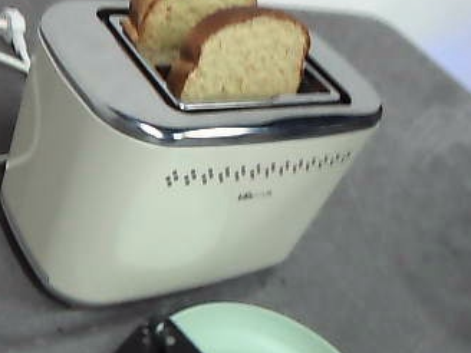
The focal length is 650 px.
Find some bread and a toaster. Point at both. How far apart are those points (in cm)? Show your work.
Bread: pixel (243, 53), depth ≈ 42.6 cm
Toaster: pixel (138, 194), depth ≈ 39.9 cm
Difference across the image ≈ 11.5 cm
Depth difference = 42.6 - 39.9 = 2.7 cm
Distance = sqrt(difference across the image^2 + depth difference^2) = sqrt(11.5^2 + 2.7^2) = 11.8 cm
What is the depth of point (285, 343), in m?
0.508
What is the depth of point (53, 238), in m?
0.446
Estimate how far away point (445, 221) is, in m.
0.759
